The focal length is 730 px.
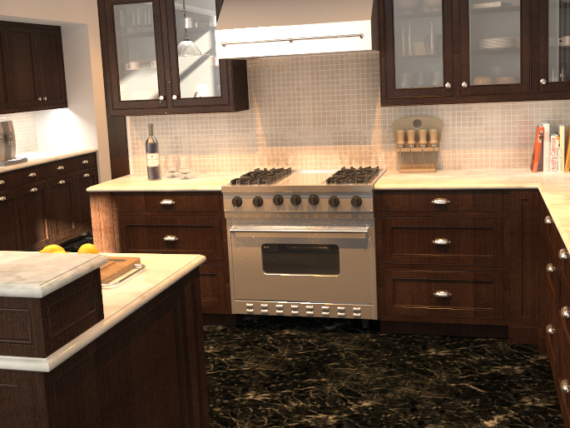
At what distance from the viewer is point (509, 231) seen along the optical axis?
4095 millimetres

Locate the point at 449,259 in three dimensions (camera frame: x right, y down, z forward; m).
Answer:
(0.94, 0.26, 4.21)

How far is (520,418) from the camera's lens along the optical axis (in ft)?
10.9

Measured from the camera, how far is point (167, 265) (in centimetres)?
261

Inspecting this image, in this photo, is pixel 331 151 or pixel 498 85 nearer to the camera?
pixel 498 85

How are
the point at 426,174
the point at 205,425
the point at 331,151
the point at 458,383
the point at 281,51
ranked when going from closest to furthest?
the point at 205,425 → the point at 458,383 → the point at 281,51 → the point at 426,174 → the point at 331,151

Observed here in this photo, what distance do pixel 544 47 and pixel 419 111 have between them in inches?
34.1

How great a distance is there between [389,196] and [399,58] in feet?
2.76

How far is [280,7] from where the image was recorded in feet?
14.1

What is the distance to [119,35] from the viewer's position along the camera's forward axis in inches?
189

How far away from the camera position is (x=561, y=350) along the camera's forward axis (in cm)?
311

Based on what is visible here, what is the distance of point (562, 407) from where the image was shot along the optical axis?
3.12m

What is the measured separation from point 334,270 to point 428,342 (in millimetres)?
674

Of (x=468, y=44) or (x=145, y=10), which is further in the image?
(x=145, y=10)

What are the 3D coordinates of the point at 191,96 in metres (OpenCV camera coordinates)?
(-0.61, -0.77, 4.74)

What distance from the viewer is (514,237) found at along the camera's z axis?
409 cm

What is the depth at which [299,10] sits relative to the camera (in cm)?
425

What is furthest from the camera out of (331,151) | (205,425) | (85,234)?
(85,234)

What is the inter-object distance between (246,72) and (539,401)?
8.97 ft

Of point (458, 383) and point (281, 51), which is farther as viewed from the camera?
point (281, 51)

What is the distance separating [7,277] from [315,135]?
3.27 m

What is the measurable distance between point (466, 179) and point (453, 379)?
116cm

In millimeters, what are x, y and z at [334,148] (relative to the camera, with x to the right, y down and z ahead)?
(331, -435, 4867)
